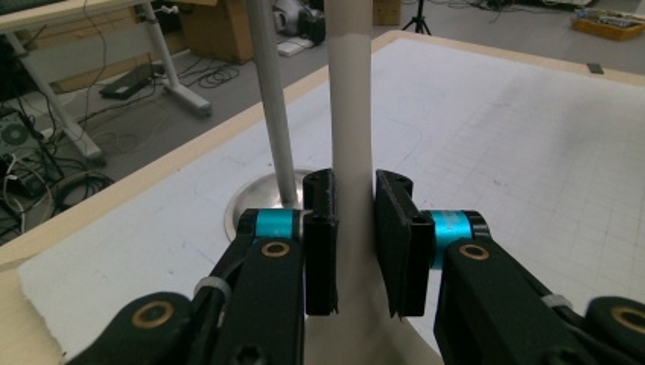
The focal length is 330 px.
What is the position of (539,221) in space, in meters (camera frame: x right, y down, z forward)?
(0.231, 0.041, 0.350)

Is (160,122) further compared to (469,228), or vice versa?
(160,122)

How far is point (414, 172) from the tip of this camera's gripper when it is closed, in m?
0.322

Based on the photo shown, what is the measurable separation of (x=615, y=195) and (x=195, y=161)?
0.516 meters

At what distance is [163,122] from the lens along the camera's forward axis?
1.781m

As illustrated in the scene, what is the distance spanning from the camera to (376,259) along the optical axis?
99 mm

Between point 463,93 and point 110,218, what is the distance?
0.557 metres

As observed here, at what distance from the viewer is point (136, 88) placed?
6.728 ft

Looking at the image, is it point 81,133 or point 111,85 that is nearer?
point 81,133

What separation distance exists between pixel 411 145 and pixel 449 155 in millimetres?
53

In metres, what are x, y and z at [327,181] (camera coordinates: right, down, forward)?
(0.001, 0.000, 0.093)

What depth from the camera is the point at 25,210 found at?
1.298 m

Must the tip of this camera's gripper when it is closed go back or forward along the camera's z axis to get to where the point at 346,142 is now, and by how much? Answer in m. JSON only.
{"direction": "back", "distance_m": 0.018}

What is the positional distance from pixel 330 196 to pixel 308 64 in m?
2.328

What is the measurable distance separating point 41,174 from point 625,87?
1863mm

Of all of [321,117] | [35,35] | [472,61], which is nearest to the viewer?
[321,117]

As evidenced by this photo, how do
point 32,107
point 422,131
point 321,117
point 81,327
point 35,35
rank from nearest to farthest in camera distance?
point 81,327
point 422,131
point 321,117
point 35,35
point 32,107

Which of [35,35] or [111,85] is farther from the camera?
[111,85]

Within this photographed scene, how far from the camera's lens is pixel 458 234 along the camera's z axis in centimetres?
7.6

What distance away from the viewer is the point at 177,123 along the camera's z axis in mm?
1758

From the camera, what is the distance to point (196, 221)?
0.373 metres

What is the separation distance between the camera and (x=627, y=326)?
2.05 inches

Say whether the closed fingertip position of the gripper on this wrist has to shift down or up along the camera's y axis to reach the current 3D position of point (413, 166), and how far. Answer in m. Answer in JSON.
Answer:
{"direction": "up", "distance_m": 0.028}

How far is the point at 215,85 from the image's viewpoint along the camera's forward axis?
207.8 cm

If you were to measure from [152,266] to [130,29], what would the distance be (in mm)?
1826

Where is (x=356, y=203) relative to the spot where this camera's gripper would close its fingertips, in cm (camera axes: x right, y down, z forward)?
(0.0, -0.2, -1.8)

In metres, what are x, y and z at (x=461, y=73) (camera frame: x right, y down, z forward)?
(0.263, -0.206, 0.622)
